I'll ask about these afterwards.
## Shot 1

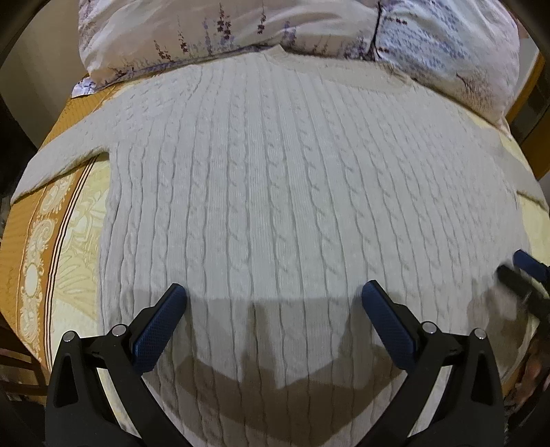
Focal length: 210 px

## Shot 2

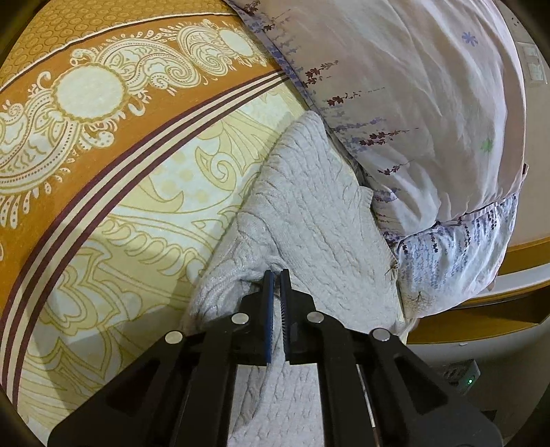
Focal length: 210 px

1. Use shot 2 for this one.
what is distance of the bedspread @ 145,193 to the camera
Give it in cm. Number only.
7.9
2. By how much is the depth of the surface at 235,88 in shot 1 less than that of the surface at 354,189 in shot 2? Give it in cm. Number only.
5.7
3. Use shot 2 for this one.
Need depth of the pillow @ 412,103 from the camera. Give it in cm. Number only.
15.0
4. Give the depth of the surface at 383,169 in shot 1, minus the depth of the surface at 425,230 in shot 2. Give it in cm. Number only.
-18.6
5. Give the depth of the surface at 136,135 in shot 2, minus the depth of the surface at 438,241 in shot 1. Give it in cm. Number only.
-4.4
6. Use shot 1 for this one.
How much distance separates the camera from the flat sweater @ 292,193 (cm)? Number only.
13.2
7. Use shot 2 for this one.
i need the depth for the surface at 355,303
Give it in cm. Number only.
21.1
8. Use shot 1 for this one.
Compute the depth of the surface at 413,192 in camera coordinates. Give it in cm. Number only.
13.7
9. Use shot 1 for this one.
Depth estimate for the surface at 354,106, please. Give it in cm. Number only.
17.8
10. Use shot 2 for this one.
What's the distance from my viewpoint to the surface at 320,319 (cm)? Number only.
7.5
